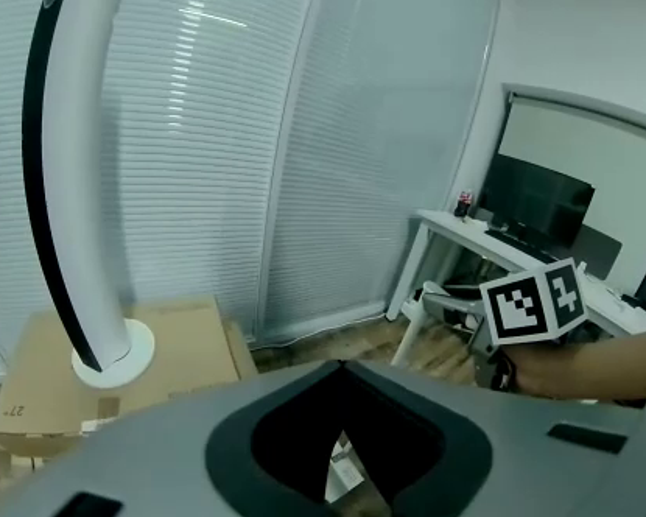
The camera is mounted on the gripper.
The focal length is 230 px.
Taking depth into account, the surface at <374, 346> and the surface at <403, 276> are 0.5 m apart.
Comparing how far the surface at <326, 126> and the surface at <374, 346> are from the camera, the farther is the surface at <374, 346>.
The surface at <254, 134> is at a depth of 0.7 m.
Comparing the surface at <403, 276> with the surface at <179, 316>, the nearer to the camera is the surface at <179, 316>.
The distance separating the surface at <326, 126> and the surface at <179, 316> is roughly 0.8 m.
